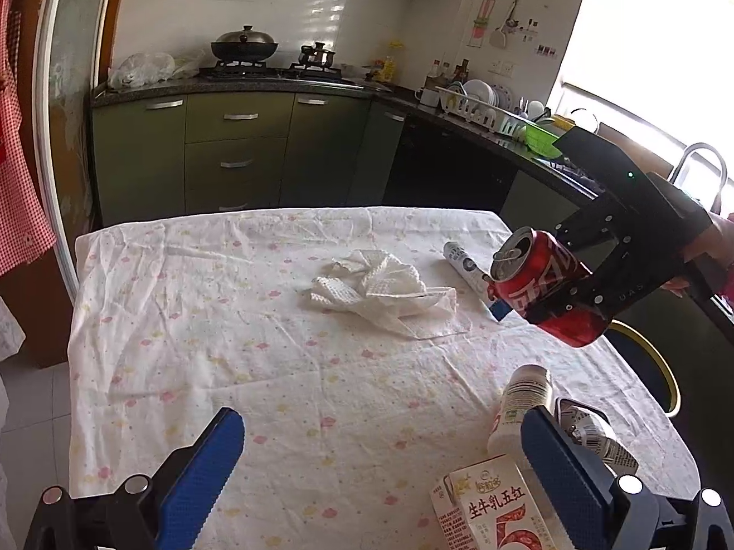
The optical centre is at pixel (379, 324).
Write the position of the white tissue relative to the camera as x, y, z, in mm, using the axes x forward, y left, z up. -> (339, 4, 34)
